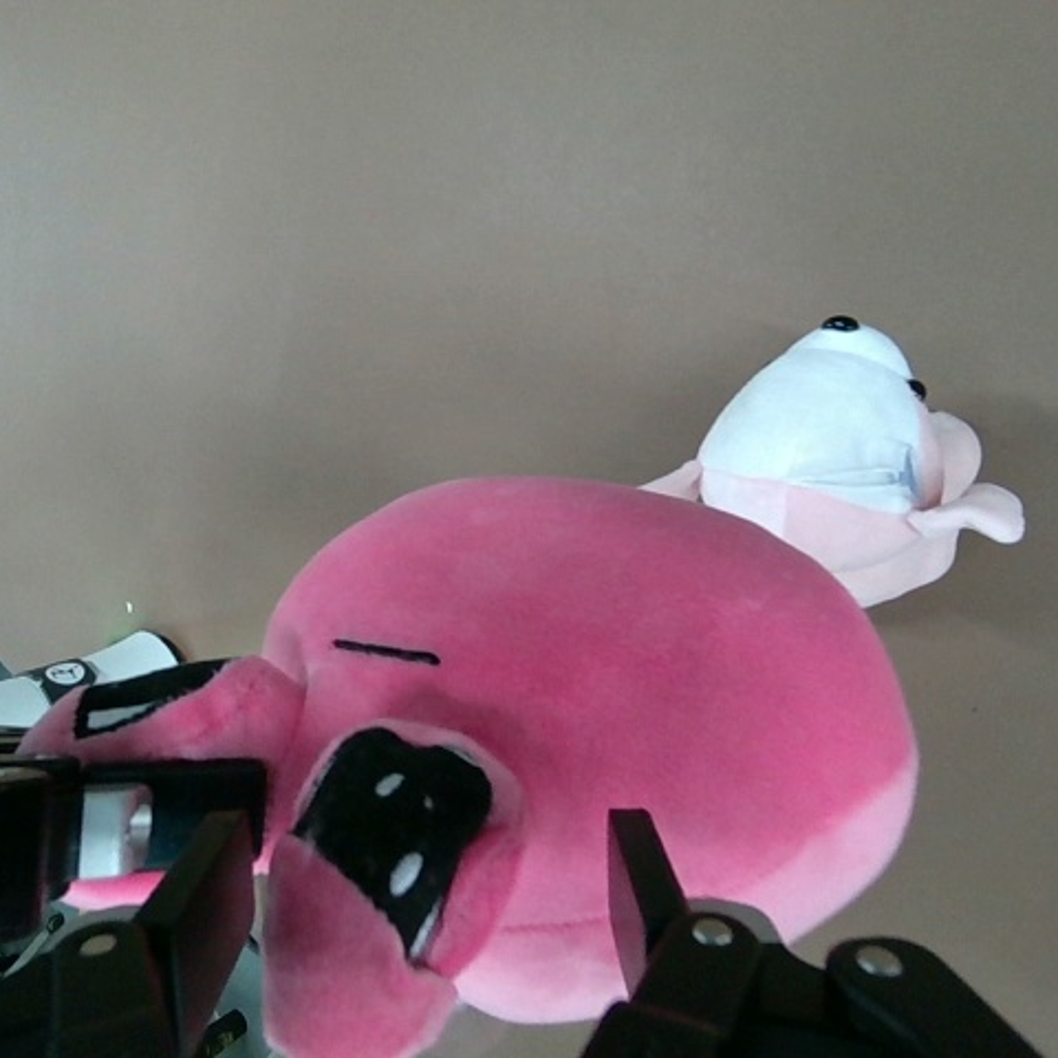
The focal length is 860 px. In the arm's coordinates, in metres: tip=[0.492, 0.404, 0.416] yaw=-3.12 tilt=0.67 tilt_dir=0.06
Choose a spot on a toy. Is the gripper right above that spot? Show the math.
Toy: at (510, 660)
Spot straight below the gripper: (427, 842)
Gap right in the picture ~ -0.010 m, ignoring height (the point only appears right of the landing spot because of the viewpoint)
Gap up in the picture ~ 0.024 m
Picture right, in the arm's axes = (cos(yaw), sin(yaw)) = (cos(-3.12), sin(-3.12)) = (-1.000, -0.022)
Picture up, in the arm's axes = (-sin(yaw), cos(yaw)) = (0.022, -1.000)
Move = gap right * picture right + gap up * picture up = -0.010 * (-1.000, -0.022) + 0.024 * (0.022, -1.000) = (0.011, -0.024) m
New position = tip + move = (0.492, 0.404) + (0.011, -0.024) = (0.503, 0.380) m
Distance to move = sqrt(0.011**2 + (-0.024)**2) = 0.026 m
Lined up (within 0.02 m)? 0.026 >= 0.02, so no
